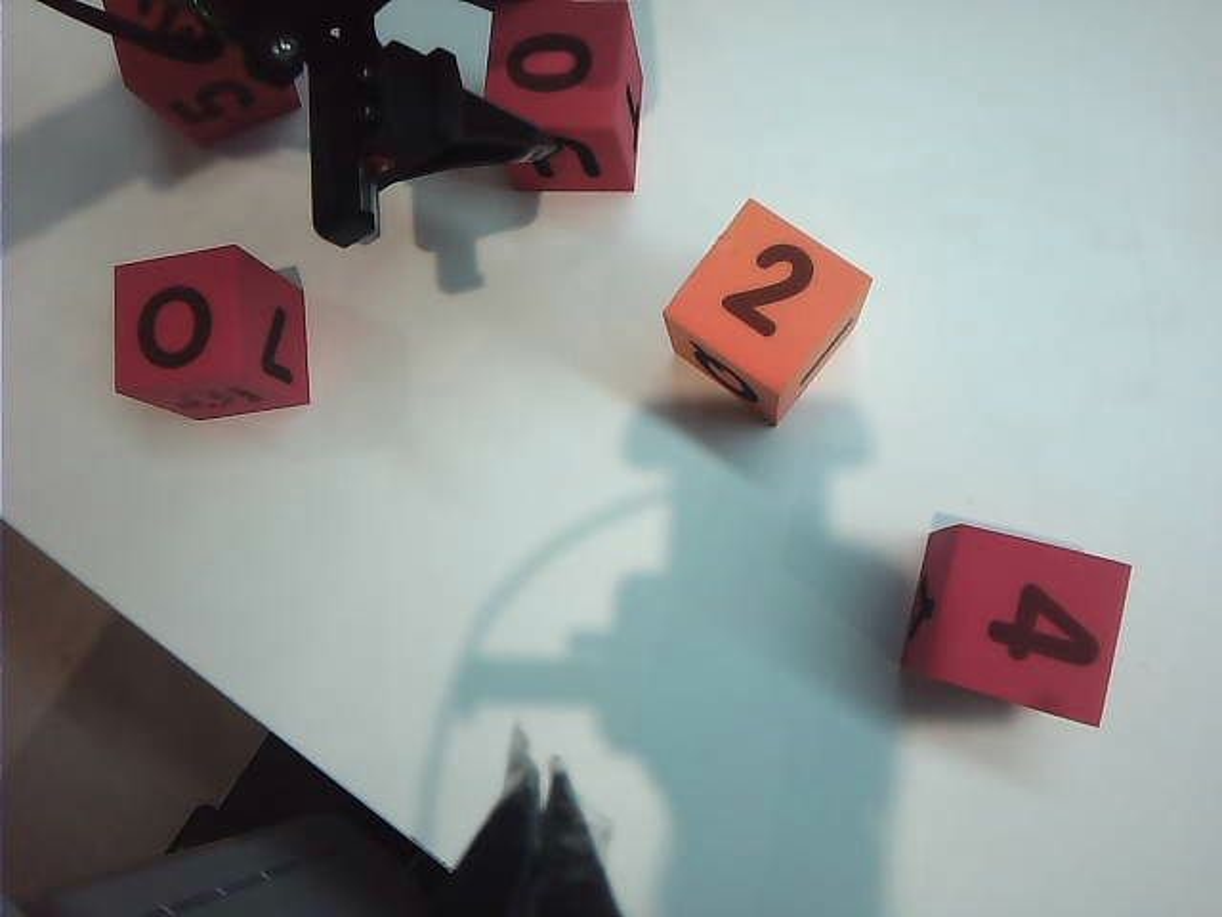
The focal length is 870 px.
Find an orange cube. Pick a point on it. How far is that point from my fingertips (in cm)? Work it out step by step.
Where the fingertips would meet: at (540, 794), depth ≈ 9.6 cm
Orange cube: at (760, 314), depth ≈ 29.2 cm
Ahead = object depth − fingertip depth = 29.2 − 9.6 = 19.6 cm
Right of the fingertips ≈ 5.6 cm
Down from the fingertips ≈ -8.5 cm
Total distance = √(ahead² + right² + down²) = √(19.6² + 5.6² + (-8.5)²) = 22.1 cm
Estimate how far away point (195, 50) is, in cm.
34.0
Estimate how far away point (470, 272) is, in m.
0.36
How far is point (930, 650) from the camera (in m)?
0.27
